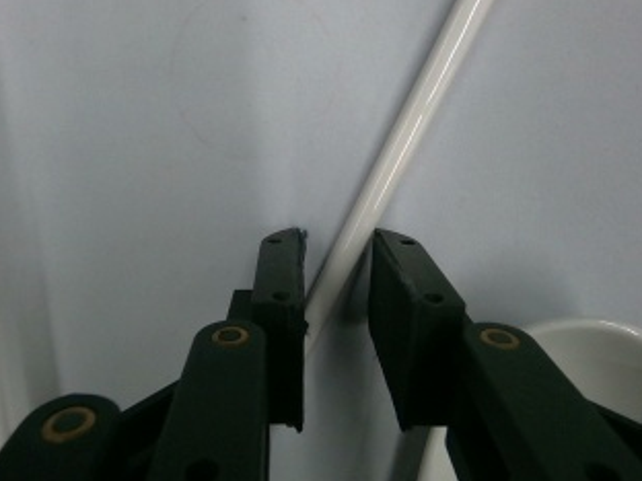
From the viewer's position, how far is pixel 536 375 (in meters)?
0.059

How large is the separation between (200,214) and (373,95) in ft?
0.164

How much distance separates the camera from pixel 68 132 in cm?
10.5

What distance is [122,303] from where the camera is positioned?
0.112 meters

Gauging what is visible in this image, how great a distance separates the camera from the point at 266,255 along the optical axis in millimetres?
85

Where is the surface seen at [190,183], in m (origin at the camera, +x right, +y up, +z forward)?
(-0.032, 0.014, 0.107)

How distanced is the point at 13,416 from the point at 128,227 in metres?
0.064

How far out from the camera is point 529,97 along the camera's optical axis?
10.4cm

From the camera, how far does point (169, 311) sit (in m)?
0.112

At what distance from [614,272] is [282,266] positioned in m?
0.082

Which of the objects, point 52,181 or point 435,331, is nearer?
point 435,331

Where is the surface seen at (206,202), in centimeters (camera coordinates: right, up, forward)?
(-2.8, 0.9, 10.7)

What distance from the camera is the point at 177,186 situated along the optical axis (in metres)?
0.107

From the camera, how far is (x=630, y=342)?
10.4 cm

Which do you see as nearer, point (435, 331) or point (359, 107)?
point (435, 331)

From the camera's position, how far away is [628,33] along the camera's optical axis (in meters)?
0.102

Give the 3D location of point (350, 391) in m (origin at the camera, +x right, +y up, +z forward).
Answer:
(0.007, -0.039, 0.115)

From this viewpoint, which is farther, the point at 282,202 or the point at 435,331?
the point at 282,202

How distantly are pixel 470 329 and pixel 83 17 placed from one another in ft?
0.352

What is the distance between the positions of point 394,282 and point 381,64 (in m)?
0.053

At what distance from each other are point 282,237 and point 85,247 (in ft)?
0.168
